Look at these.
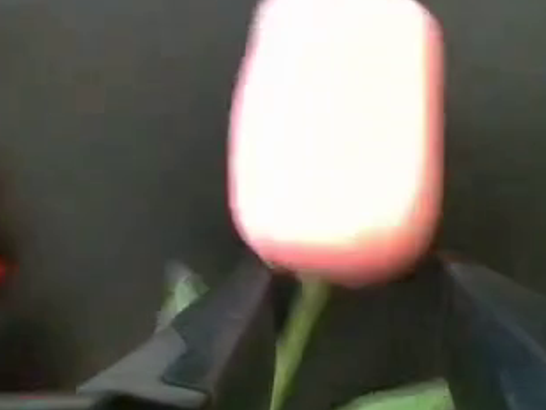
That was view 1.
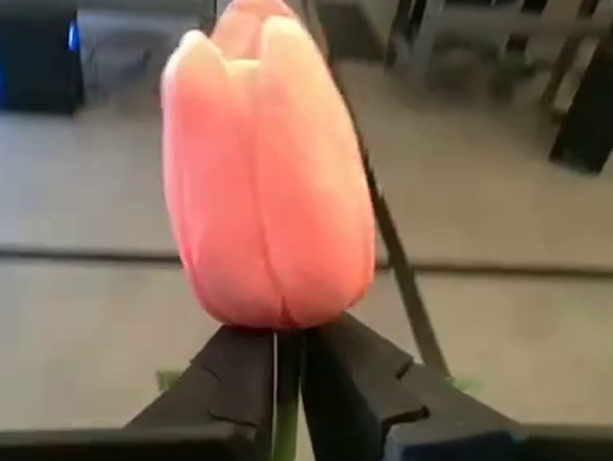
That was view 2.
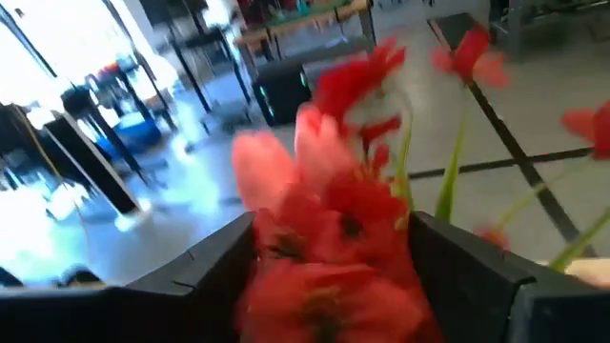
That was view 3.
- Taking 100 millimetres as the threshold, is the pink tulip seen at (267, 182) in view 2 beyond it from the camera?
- no
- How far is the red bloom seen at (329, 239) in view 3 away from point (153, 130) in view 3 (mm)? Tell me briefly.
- Approximately 4452 millimetres.
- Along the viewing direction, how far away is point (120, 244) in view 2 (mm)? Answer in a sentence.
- Its depth is about 2083 millimetres.
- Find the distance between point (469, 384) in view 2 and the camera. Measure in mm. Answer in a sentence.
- It's about 1715 millimetres away.
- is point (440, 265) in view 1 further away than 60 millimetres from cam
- yes
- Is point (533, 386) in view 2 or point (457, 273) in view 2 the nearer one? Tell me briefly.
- Closer: point (533, 386) in view 2
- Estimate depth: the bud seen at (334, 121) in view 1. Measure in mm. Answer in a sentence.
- That's 89 millimetres.
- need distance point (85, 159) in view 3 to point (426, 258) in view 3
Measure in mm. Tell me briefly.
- About 2891 millimetres apart.
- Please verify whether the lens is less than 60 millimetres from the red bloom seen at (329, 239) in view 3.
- no
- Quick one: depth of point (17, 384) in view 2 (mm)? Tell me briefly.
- 1524 millimetres, roughly.
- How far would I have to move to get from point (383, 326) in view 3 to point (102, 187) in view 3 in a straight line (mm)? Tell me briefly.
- roughly 2965 millimetres
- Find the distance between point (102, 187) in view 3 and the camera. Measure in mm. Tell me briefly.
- About 2498 millimetres.
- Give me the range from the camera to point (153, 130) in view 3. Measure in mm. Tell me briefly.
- 4003 millimetres, roughly.
